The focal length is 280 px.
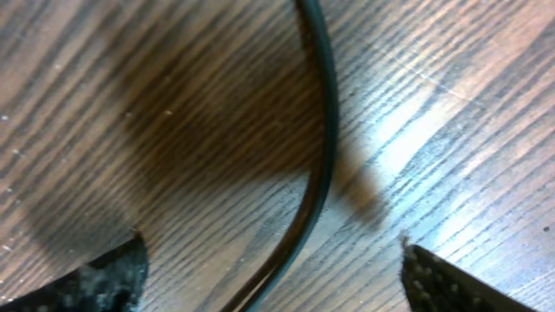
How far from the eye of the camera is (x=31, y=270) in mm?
94

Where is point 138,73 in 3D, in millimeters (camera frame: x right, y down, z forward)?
(-35, -21, 70)

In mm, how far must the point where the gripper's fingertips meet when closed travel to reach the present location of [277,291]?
29

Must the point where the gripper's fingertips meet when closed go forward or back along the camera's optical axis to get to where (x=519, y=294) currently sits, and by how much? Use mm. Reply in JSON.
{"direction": "forward", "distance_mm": 42}

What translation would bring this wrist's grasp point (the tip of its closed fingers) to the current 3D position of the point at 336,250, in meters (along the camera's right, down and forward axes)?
(0.023, 0.002, 0.012)

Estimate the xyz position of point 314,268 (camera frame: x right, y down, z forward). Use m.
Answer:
(0.014, 0.044, 0.110)

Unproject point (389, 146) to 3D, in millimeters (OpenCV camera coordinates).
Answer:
(35, -3, 89)

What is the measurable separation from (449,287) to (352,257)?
0.04 m

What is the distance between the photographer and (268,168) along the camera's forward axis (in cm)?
8.7

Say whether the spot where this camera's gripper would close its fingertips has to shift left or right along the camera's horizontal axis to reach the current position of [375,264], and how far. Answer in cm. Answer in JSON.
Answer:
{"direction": "right", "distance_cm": 4.0}

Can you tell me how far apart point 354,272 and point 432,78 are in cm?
7.9

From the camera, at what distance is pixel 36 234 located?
3.45 inches

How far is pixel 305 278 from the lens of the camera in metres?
0.11

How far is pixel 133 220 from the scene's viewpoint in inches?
3.54

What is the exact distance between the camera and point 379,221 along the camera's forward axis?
0.10 meters

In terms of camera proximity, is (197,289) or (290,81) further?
(197,289)

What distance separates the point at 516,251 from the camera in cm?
12.2

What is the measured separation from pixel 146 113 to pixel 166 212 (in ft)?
0.11

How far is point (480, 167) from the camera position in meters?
0.10

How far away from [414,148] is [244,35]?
6.3 centimetres

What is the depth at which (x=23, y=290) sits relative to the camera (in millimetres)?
97

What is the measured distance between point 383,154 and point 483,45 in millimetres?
40

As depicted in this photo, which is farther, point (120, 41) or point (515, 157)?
point (515, 157)
